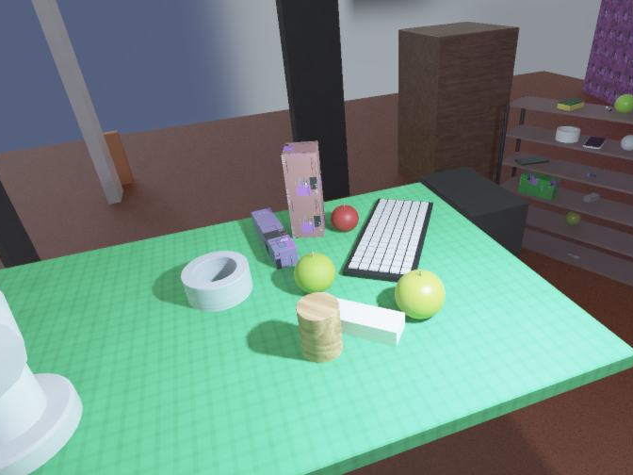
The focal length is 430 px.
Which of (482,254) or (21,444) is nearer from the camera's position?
(21,444)

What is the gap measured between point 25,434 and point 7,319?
0.503 feet

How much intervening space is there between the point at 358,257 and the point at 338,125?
6.859ft

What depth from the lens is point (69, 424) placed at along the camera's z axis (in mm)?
553

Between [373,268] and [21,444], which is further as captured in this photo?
[373,268]

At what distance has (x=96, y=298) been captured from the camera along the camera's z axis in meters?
0.811

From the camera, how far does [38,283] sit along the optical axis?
0.873 metres

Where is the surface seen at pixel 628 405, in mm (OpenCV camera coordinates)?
(1064, 573, 1420)

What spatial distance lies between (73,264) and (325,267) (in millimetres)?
549

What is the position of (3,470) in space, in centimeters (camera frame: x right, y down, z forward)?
(-34.7, 25.9, 50.1)

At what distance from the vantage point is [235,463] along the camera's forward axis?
50.4 centimetres

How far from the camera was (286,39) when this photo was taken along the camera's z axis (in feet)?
7.999

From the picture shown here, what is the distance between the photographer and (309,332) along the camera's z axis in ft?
1.945

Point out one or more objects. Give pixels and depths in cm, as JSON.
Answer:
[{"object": "box", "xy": [303, 188], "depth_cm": 86.5}, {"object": "cylinder", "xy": [319, 327], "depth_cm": 58.5}, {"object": "keyboard", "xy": [390, 240], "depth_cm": 85.1}]

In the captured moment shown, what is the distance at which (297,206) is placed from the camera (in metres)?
0.887

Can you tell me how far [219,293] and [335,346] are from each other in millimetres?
228

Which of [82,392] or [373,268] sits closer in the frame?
[82,392]

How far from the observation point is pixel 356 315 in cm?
65.7
